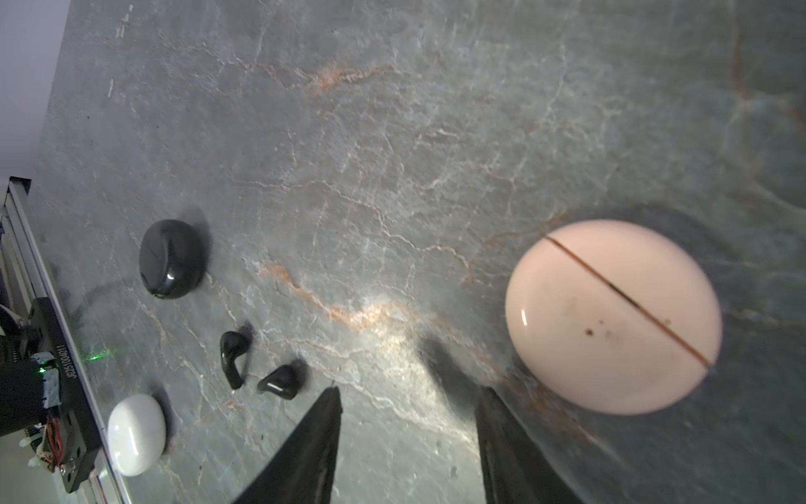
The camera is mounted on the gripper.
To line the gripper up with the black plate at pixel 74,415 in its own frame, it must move 167 mm down.
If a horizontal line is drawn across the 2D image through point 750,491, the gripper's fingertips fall above it.
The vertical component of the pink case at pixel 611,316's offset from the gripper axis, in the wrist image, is 38 mm up.
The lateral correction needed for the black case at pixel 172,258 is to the left.
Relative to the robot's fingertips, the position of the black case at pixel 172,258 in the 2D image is higher.
